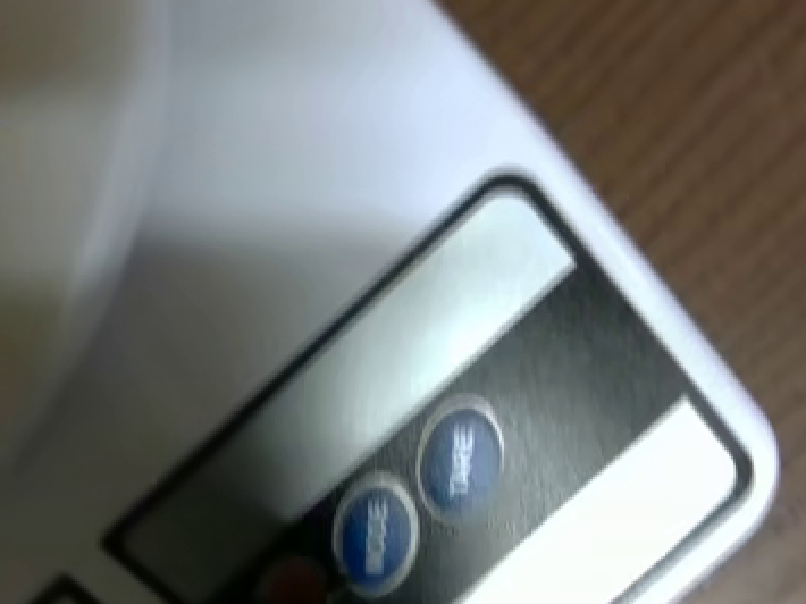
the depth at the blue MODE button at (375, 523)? 93 millimeters
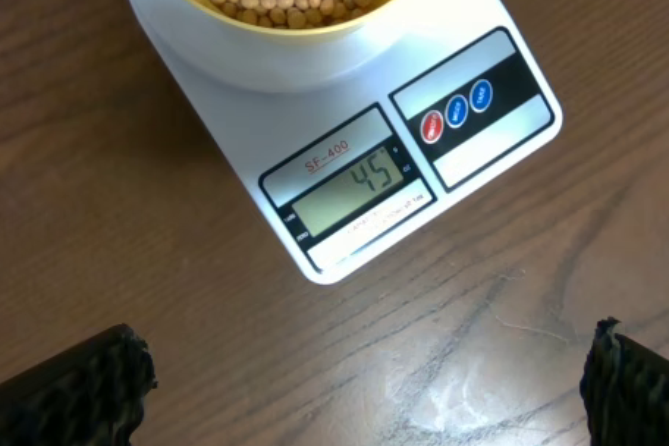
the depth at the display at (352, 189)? 226 millimeters
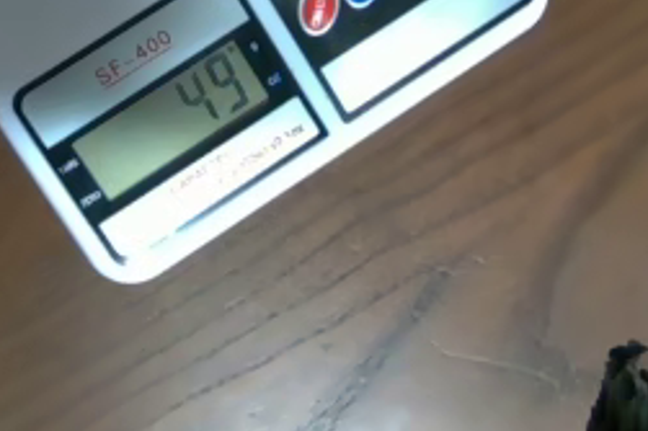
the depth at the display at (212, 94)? 227 millimeters
